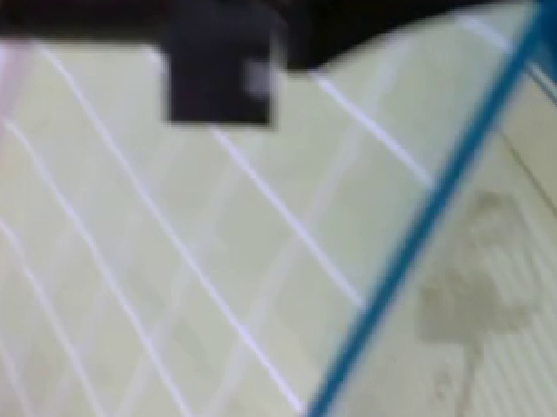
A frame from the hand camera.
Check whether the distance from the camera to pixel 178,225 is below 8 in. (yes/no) No.
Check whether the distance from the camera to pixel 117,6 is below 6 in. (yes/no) No.
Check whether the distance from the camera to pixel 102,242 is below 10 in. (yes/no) No.
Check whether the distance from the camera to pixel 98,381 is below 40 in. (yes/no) Yes.
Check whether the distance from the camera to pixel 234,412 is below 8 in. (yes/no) No.
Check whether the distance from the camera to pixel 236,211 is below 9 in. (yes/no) No.
